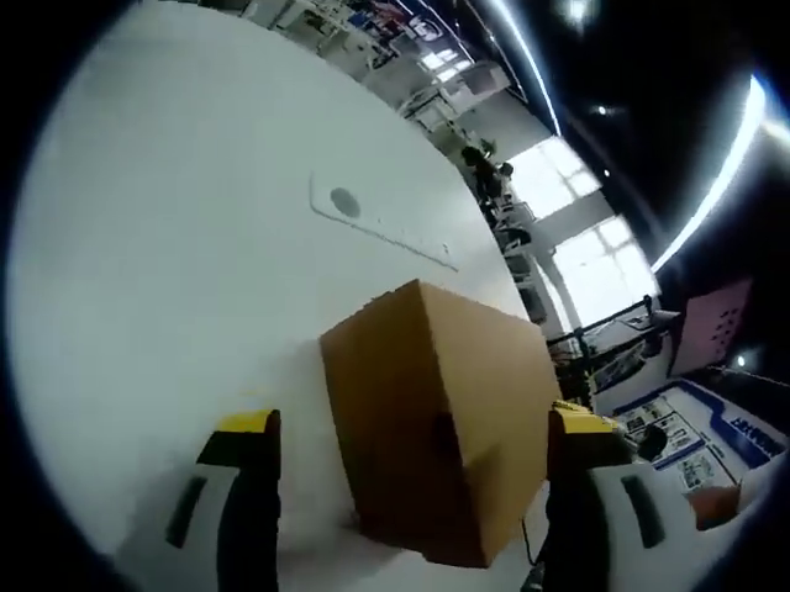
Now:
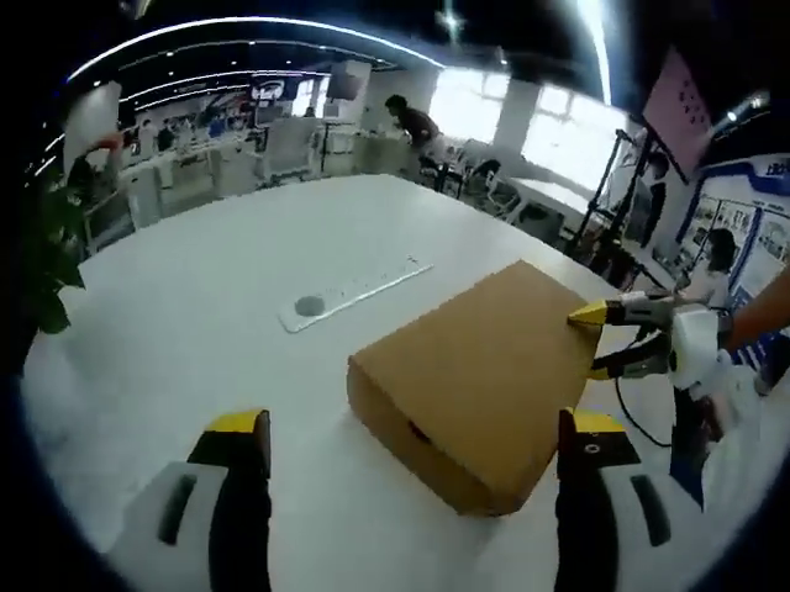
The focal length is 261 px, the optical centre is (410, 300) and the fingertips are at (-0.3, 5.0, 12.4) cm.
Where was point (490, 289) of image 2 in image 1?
[502, 322]
